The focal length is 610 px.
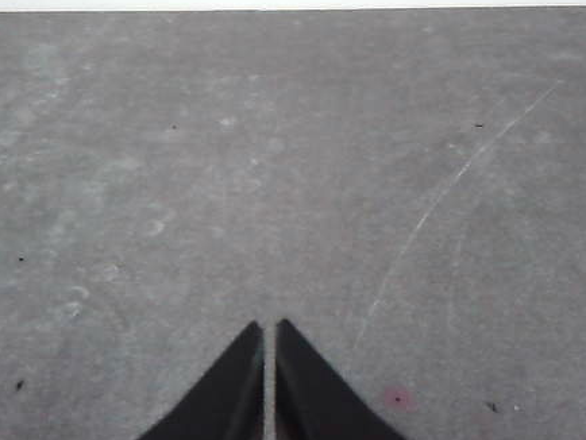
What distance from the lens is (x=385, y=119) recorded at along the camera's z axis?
465 millimetres

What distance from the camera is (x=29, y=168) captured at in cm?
40.1

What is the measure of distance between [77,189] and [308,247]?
155 mm

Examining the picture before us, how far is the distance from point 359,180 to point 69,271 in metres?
0.185

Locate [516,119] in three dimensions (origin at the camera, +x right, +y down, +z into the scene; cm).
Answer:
(16.8, -7.6, 46.5)

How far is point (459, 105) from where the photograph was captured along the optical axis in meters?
0.483

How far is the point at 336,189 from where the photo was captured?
0.384 meters

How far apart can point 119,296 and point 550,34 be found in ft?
1.690

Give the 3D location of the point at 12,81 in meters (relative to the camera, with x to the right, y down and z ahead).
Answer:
(-0.243, -0.120, 0.516)

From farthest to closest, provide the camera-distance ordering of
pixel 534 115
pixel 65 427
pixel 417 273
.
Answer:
pixel 534 115 → pixel 417 273 → pixel 65 427

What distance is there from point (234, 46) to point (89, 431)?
1.420ft

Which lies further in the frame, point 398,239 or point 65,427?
point 398,239

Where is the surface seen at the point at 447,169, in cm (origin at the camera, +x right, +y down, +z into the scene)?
(10.2, -3.4, 40.5)

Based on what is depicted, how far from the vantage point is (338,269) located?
0.321 m

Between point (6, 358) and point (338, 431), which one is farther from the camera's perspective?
point (6, 358)

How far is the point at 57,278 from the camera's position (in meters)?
0.312

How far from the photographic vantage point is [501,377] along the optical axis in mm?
267

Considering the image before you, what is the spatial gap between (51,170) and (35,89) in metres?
0.142

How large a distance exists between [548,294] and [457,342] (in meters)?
0.061

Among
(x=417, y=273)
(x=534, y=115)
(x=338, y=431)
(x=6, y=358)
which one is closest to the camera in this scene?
(x=338, y=431)

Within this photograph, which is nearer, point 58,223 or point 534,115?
point 58,223

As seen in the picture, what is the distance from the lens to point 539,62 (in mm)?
555

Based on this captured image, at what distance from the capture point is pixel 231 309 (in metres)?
0.296
